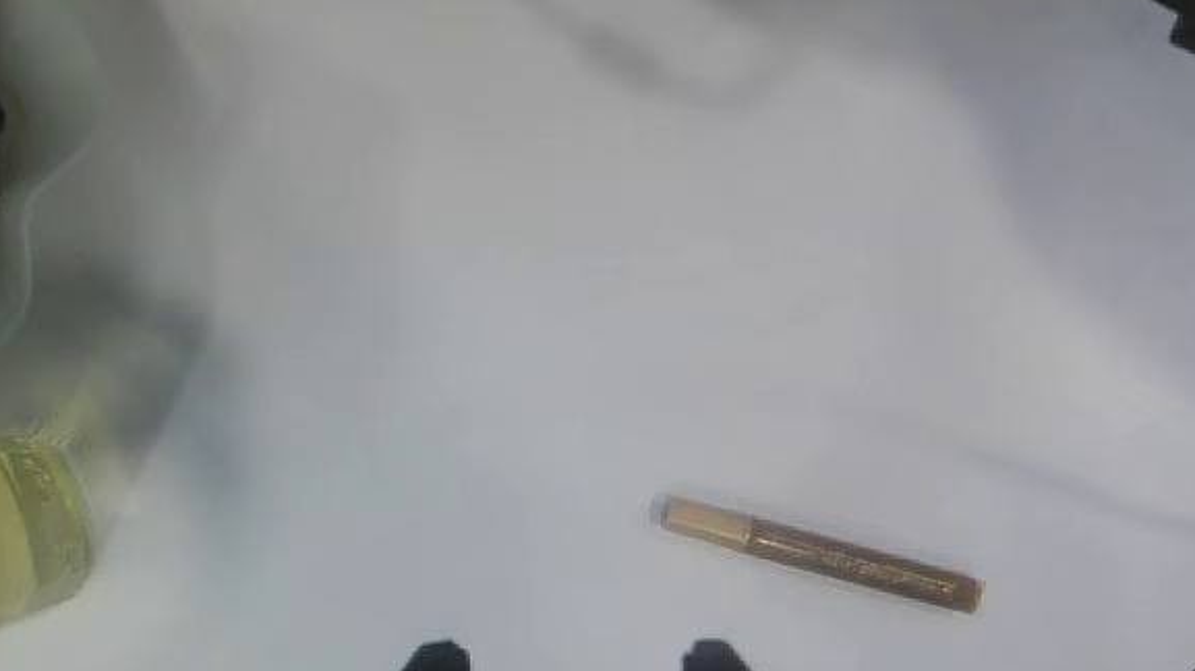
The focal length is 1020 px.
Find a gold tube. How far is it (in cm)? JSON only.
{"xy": [788, 545], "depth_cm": 38.4}
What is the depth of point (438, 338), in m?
0.377
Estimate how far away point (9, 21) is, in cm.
33.0
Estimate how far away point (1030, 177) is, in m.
0.411
